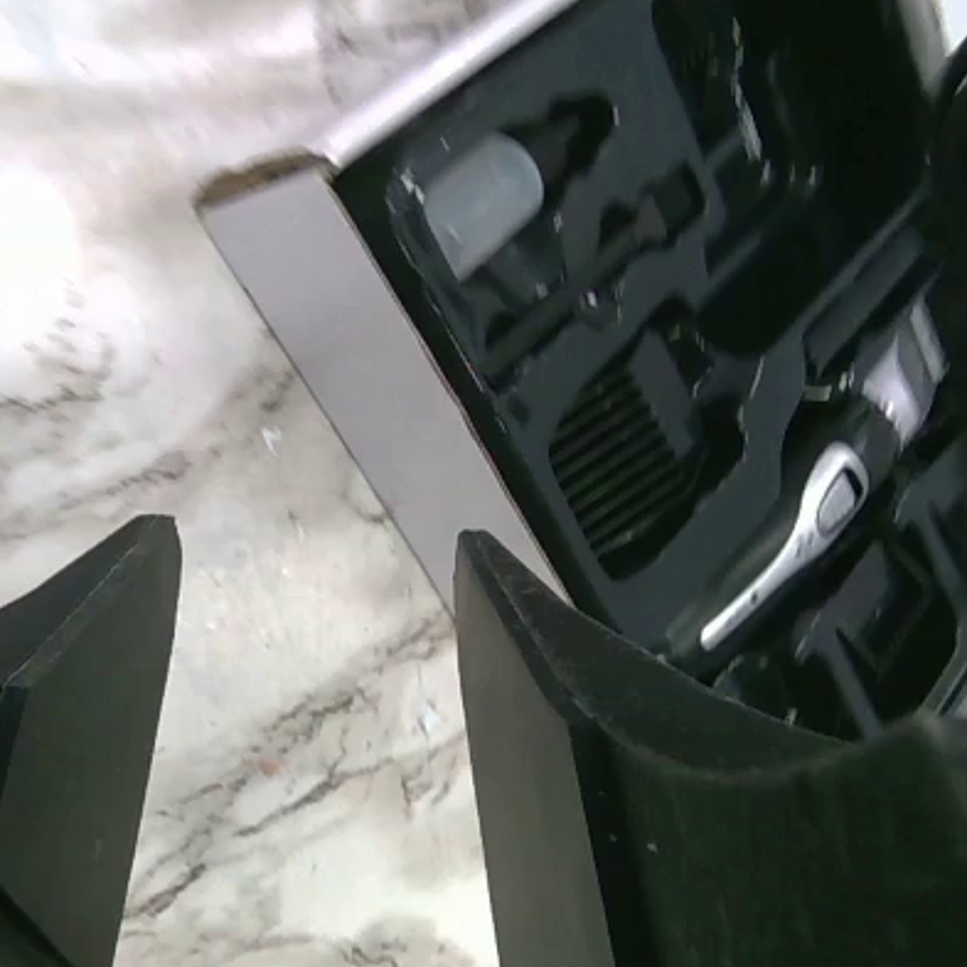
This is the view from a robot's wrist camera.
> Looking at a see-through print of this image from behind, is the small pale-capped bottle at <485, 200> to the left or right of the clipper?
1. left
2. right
2
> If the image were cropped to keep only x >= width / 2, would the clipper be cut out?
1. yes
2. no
2
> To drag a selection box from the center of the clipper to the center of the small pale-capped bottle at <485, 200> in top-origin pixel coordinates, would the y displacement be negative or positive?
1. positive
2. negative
2
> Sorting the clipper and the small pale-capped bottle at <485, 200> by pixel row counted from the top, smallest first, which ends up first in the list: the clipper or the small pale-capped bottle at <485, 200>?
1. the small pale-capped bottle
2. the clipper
1
